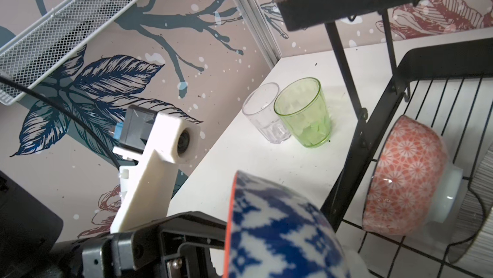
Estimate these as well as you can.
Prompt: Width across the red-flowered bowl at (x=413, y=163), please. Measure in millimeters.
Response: 67 millimeters

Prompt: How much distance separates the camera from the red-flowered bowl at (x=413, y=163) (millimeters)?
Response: 176 millimeters

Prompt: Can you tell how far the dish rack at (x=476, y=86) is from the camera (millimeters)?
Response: 287 millimeters

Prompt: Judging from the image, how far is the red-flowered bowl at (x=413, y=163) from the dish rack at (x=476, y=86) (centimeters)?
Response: 21.4 centimeters

